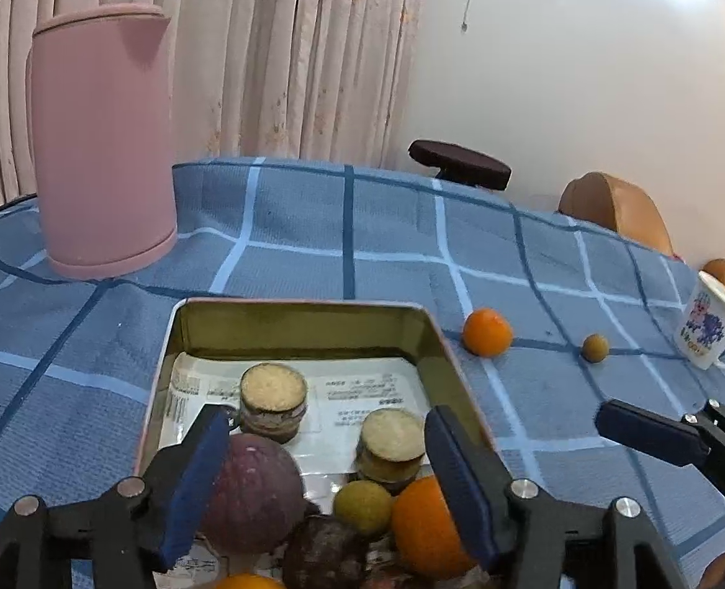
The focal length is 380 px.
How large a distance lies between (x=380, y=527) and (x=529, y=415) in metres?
0.143

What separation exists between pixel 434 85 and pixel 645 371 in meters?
2.533

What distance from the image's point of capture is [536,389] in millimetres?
259

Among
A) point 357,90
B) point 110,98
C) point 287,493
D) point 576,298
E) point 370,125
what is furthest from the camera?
point 370,125

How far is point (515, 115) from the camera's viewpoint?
2217 millimetres

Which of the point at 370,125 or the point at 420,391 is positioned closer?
the point at 420,391

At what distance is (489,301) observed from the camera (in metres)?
0.344

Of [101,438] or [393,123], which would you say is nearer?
[101,438]

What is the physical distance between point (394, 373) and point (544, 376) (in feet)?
0.422

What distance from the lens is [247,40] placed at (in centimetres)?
103.3

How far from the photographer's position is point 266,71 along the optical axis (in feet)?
3.865

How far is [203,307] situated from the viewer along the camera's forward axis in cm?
20.3

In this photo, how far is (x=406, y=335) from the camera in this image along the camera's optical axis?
24.3 centimetres

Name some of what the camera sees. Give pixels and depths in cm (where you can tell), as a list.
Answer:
- desk (320, 232): 38.4 cm
- tall pink kettle (103, 139): 22.3 cm
- tiny brownish fruit (595, 348): 29.7 cm
- rectangular tin tray (301, 313): 22.0 cm
- white printed mug (711, 329)
- small tangerine (486, 332): 26.9 cm

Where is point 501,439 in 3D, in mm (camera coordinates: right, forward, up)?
(87, 212, -87)

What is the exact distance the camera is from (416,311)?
0.756 feet

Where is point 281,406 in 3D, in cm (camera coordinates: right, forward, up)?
(-3.7, 17.0, -5.2)

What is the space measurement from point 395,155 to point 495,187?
775 mm
